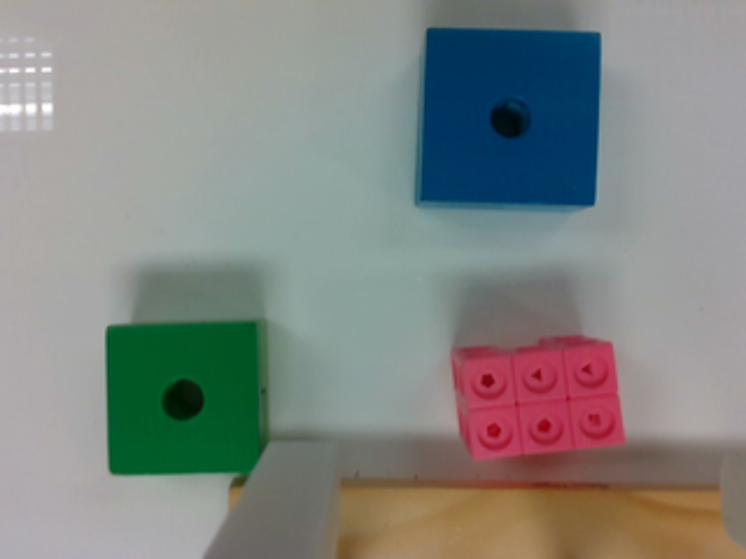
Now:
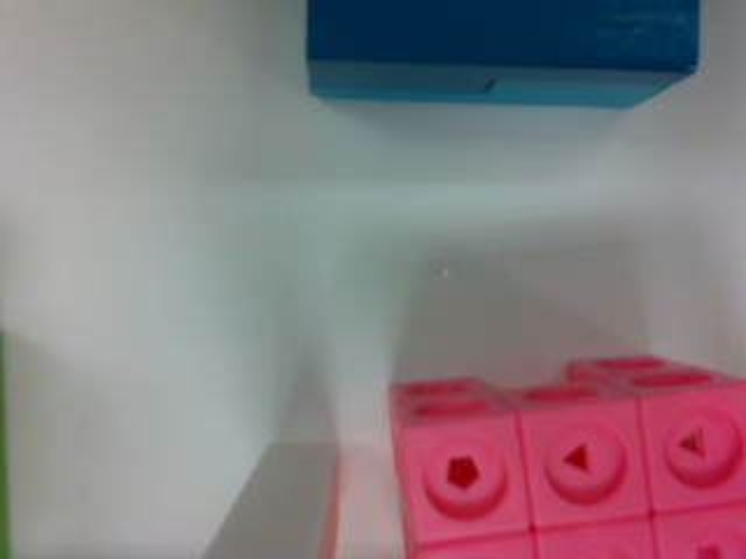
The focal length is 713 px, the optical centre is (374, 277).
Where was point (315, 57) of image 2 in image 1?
[425, 200]
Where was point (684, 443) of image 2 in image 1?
[583, 369]
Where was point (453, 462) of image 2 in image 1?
[483, 376]
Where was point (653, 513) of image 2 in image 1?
[569, 398]
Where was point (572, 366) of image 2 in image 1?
[542, 339]
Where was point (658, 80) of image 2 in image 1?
[578, 208]
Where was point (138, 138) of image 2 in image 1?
[332, 227]
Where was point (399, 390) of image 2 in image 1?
[458, 349]
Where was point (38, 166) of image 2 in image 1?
[285, 240]
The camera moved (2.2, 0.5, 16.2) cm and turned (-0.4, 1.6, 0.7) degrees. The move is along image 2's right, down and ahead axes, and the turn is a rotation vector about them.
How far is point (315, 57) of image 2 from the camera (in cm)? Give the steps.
In image 1: (425, 200)
Lens distortion: small
With the camera's turn undone = (425, 200) rotated by (0.4, -1.6, -0.7) degrees = (404, 195)
Shift in y = 195 − 57 = 138 px
Pixels from centre = 195 − 277 = -82 px
Depth = (focal length × move down − pixels from centre × move ahead) / shift = (713 × 0.5 − (-82) × 16.2) / 138 = (356.5 − (-1328.4)) / 138 = 1684.9 / 138 = 12.2 cm
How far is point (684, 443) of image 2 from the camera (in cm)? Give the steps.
In image 1: (583, 369)
Lens distortion: small
With the camera's turn undone = (583, 369) rotated by (0.4, -1.6, -0.7) degrees = (562, 361)
Shift in x = 562 − 684 = -122 px
Pixels from centre = 562 − 374 = 188 px
Depth = (focal length × move right − pixels from centre × move ahead) / shift = (713 × 2.2 − 188 × 16.2) / (-122) = (1568.6 − 3045.6) / (-122) = -1477 / (-122) = 12.1 cm
